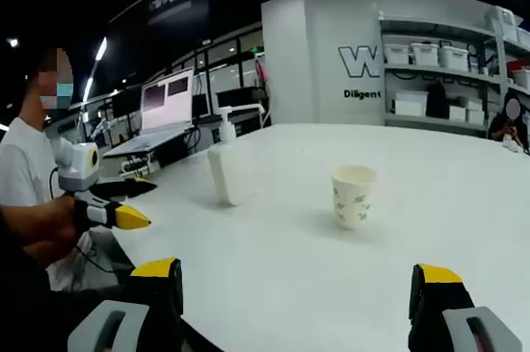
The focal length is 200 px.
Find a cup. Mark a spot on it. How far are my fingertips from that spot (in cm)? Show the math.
Where the fingertips would meet: pixel (304, 253), depth ≈ 12.8 cm
Cup: pixel (354, 201), depth ≈ 26.6 cm
Forward = object depth − fingertip depth = 26.6 − 12.8 = 13.8 cm
Right of the fingertips ≈ 7.9 cm
Down from the fingertips ≈ -1.3 cm
Straight-line distance = √(forward² + right² + down²) = √(13.8² + 7.9² + (-1.3)²) = 16.0 cm
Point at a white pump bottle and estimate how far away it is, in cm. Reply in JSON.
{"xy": [232, 165], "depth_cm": 37.9}
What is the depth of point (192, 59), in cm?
411.3
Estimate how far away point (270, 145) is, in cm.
82.3
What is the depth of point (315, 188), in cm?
43.3
